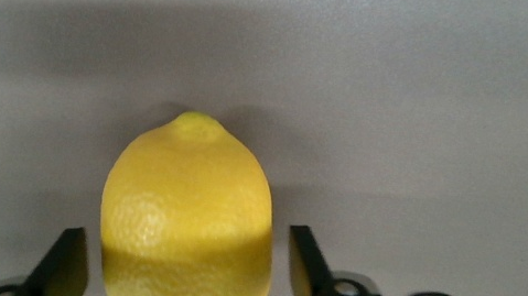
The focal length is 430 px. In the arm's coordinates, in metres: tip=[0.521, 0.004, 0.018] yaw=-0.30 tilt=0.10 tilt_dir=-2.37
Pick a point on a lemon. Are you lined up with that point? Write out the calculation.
Lemon: pixel (186, 234)
Going straight down, the gripper lands at: (187, 241)
Gap right in the image ≈ 0.003 m
Gap up in the image ≈ 0.023 m
Image right, in the arm's axes = (cos(yaw), sin(yaw)) = (cos(-0.30), sin(-0.30)) = (0.955, -0.296)
Image up, in the arm's axes = (-sin(yaw), cos(yaw)) = (0.296, 0.955)
Move = gap right · image right + gap up · image up = 0.003 · (0.955, -0.296) + 0.023 · (0.296, 0.955) = (0.010, 0.021) m
New position = tip + move = (0.521, 0.004) + (0.010, 0.021) = (0.531, 0.025) m
Distance to move = √(0.010² + 0.021²) = 0.023 m
Lined up (within 0.02 m)? 0.023 ≥ 0.02, so no
